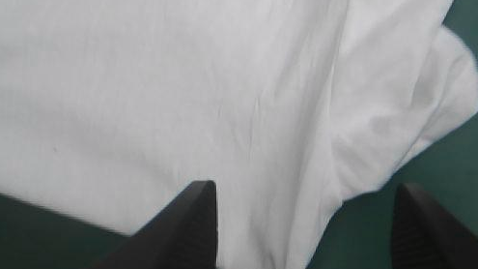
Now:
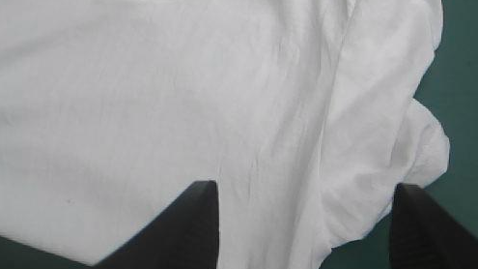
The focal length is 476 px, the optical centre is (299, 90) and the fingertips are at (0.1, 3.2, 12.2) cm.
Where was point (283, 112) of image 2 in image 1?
[289, 46]
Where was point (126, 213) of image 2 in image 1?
[117, 162]
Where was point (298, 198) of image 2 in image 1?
[305, 145]
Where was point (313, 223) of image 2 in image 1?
[322, 172]
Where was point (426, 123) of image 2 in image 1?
[456, 54]
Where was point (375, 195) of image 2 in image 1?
[393, 141]
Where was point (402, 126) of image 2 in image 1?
[428, 59]
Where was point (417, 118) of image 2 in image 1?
[446, 49]
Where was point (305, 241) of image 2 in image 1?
[313, 193]
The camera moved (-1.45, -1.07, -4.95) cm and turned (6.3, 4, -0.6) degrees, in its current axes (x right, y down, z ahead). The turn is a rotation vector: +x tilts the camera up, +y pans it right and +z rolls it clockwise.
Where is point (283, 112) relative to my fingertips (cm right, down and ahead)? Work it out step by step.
In image 1: (289, 46)
Lens distortion: small
Corrected for the turn = (289, 46) rotated by (-6.3, -4, 0.6) degrees = (256, 98)
Disparity in x = 256 - 283 = -27 px
Pixels from centre = 256 - 299 = -43 px
Depth = (focal length * move right - pixels from centre * move ahead) / disparity = (476 * (-1.45) - (-43) * (-4.95)) / (-27) = (-690.2 - 212.85) / (-27) = -903.05 / (-27) = 33.4 cm
Right of the camera = (x - centre x) * depth / focal length = (283 - 299) * 33.4 / 476 = -1.1 cm
Down from the camera = (y - centre y) * depth / focal length = (112 - 90) * 33.4 / 476 = 1.5 cm
Offset = (right, down, depth) - fingertips = (-1.1, 1.5, 33.4) - (0.1, 3.2, 12.2) = (-1.2, -1.7, 21.2) cm
Between the fingers? no
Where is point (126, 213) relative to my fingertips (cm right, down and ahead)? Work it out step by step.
In image 1: (117, 162)
Lens distortion: small
Corrected for the turn = (117, 162) rotated by (-6.3, -4, 0.6) degrees = (72, 218)
Disparity in x = 72 - 126 = -54 px
Pixels from centre = 72 - 299 = -227 px
Depth = (focal length * move right - pixels from centre * move ahead) / disparity = (476 * (-1.45) - (-227) * (-4.95)) / (-54) = (-690.2 - 1123.65) / (-54) = -1813.85 / (-54) = 33.6 cm
Right of the camera ~ -12.1 cm
Down from the camera ~ 8.5 cm
Offset = (right, down, depth) - fingertips = (-12.1, 8.5, 33.6) - (0.1, 3.2, 12.2) = (-12.2, 5.3, 21.4) cm
Between the fingers? no
